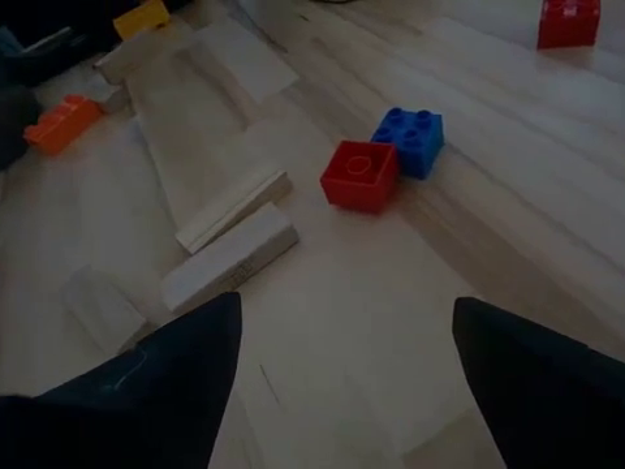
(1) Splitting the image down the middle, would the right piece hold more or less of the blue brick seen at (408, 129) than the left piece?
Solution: More.
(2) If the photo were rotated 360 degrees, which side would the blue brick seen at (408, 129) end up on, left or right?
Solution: Right.
